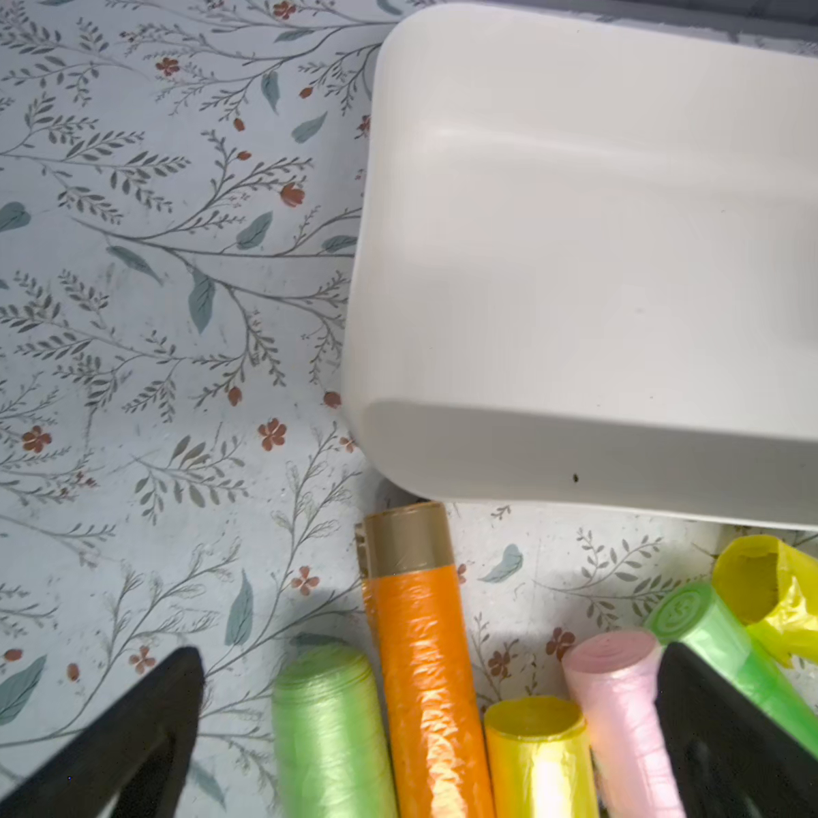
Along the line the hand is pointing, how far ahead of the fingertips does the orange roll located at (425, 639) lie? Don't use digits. Eight centimetres.
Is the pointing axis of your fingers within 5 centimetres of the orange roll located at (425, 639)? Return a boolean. False
